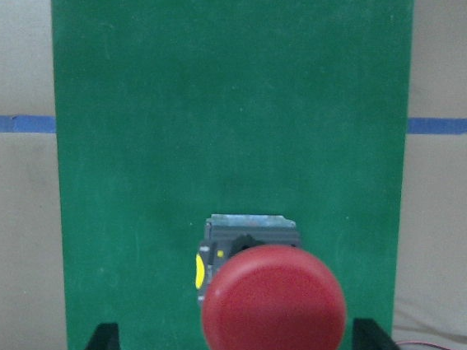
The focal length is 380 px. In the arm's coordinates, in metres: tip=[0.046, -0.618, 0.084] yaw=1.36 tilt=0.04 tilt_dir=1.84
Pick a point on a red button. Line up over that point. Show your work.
Red button: pixel (273, 310)
Going straight down, the gripper lands at: (233, 328)
Gap right in the image ≈ 0.011 m
Gap up in the image ≈ 0.020 m
Image right, in the arm's axes = (cos(yaw), sin(yaw)) = (cos(1.36), sin(1.36)) = (0.209, 0.978)
Image up, in the arm's axes = (-sin(yaw), cos(yaw)) = (-0.978, 0.209)
Move = gap right × image right + gap up × image up = 0.011 × (0.209, 0.978) + 0.020 × (-0.978, 0.209) = (-0.017, 0.015) m
New position = tip + move = (0.046, -0.618) + (-0.017, 0.015) = (0.029, -0.603) m
Length of the move = √((-0.017)² + 0.015²) = 0.023 m
Lined up before the move (within 0.02 m)? 0.023 ≥ 0.02, so no
